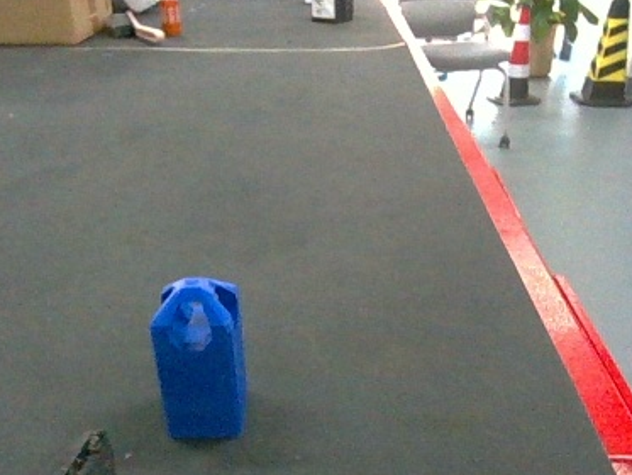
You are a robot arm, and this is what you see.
The surface at (x=397, y=360) sits forty-seven centimetres from the camera.
The surface at (x=397, y=360) lies at a distance from the red edge strip @ (x=546, y=309) of about fifteen centimetres.
The picture puts the red edge strip @ (x=546, y=309) at a depth of fifty-four centimetres.
Seen from the camera, the surface at (x=417, y=343) lies at a depth of fifty centimetres.
In camera coordinates, the surface at (x=4, y=304) has a depth of fifty-five centimetres.
Looking through the camera, the surface at (x=376, y=107) is about one hundred eight centimetres away.
From the lens, the surface at (x=80, y=314) is about fifty-four centimetres away.
The front-to-back separation from the surface at (x=390, y=426) back to the surface at (x=124, y=184) is thirty-nine centimetres.
